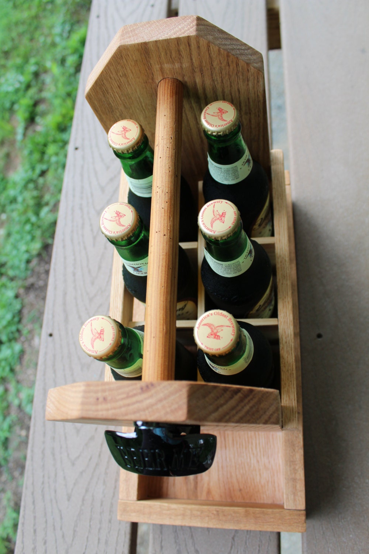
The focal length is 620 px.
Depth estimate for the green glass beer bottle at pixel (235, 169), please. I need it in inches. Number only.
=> 17.6
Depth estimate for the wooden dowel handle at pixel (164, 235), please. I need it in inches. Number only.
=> 15.8
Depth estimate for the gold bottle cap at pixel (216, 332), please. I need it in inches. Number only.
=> 15.1
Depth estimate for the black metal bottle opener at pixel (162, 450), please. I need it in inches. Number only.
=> 14.5
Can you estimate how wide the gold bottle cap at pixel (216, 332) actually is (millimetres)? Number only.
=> 29
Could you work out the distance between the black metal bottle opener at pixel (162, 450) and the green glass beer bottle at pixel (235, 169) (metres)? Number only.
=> 0.203
